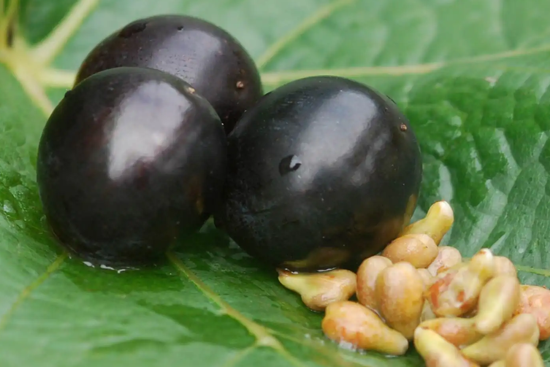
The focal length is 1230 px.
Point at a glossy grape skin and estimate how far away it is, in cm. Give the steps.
Location: (320, 175)
Opposite edges: (230, 235), (404, 117)
Span in pixels = sqrt((404 - 230)^2 + (235 - 117)^2) = 210 px
True span ≈ 1.7 cm
Depth = focal length * true span / span in pixels = 1230 * 1.7 / 210 = 10.0 cm
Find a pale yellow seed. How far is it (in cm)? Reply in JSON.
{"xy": [361, 329], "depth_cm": 9.1}
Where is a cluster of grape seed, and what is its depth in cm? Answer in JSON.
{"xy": [445, 313], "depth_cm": 9.2}
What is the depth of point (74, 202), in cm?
9.3
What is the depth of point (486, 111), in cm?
11.5
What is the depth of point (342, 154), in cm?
9.5
